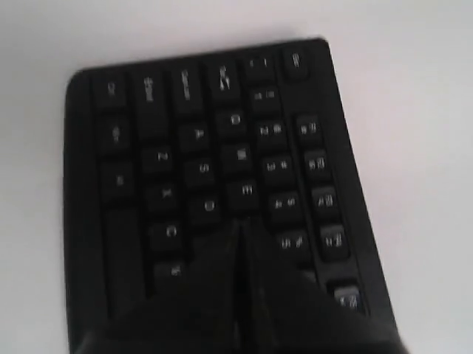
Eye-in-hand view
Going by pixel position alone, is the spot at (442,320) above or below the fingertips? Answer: below
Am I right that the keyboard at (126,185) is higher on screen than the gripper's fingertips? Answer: yes
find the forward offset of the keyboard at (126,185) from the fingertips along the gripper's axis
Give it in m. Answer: 0.058
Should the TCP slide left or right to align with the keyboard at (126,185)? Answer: left
